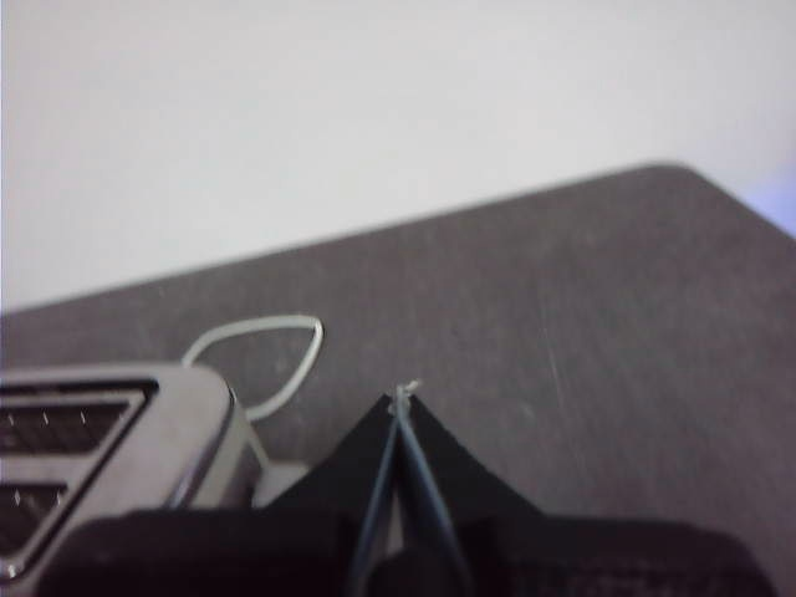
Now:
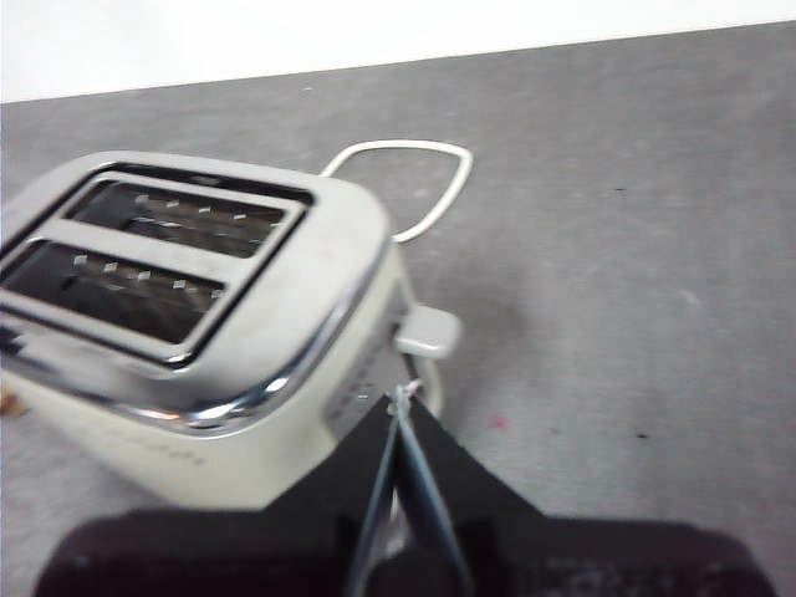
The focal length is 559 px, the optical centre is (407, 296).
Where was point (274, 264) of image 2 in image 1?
[116, 454]
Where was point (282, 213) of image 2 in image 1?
[125, 405]
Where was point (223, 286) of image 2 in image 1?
[63, 488]
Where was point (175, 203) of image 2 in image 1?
[14, 418]
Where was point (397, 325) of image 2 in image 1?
[252, 488]
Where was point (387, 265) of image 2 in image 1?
[234, 432]
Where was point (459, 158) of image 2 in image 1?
[312, 328]
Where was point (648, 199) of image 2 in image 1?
[478, 335]
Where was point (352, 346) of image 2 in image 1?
hidden
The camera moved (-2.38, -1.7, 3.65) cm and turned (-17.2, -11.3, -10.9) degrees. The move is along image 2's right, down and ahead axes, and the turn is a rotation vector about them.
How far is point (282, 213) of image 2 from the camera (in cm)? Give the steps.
Match in image 1: (125, 405)
Lens distortion: small
Without the rotation = (125, 405) rotated by (17.2, 11.3, 10.9) degrees = (254, 193)
Disparity in x = 254 − 282 = -28 px
Pixels from centre = 254 − 407 = -153 px
Depth = (focal length × move right − pixels from centre × move ahead) / disparity = (559 × (-2.38) − (-153) × 3.65) / (-28) = (-1330.42 − (-558.45)) / (-28) = -771.97 / (-28) = 27.6 cm
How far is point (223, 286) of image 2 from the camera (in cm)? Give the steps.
Match in image 1: (63, 488)
Lens distortion: small
Without the rotation = (63, 488) rotated by (17.2, 11.3, 10.9) degrees = (199, 255)
Disparity in y = 255 − 286 = -31 px
Pixels from centre = 255 − 296 = -41 px
Depth = (focal length × move down − pixels from centre × move ahead) / disparity = (559 × (-1.7) − (-41) × 3.65) / (-31) = (-950.3 − (-149.65)) / (-31) = -800.65 / (-31) = 25.8 cm
